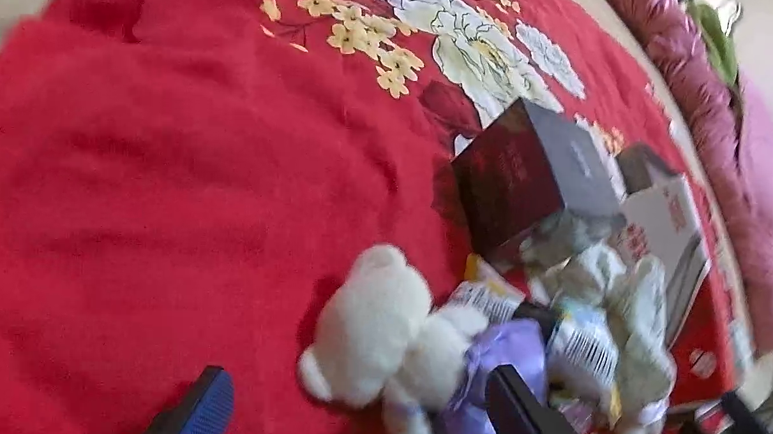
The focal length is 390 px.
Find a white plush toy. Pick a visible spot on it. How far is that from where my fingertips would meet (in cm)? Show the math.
Where the fingertips would meet: at (361, 368), depth ≈ 13.1 cm
White plush toy: at (378, 339), depth ≈ 13.6 cm
Forward = object depth - fingertip depth = 13.6 - 13.1 = 0.5 cm
Right of the fingertips ≈ 0.6 cm
Down from the fingertips ≈ -0.9 cm
Straight-line distance = √(forward² + right² + down²) = √(0.5² + 0.6² + (-0.9)²) = 1.2 cm
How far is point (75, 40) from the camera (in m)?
0.140
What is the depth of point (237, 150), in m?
0.158
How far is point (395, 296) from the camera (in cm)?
14.3
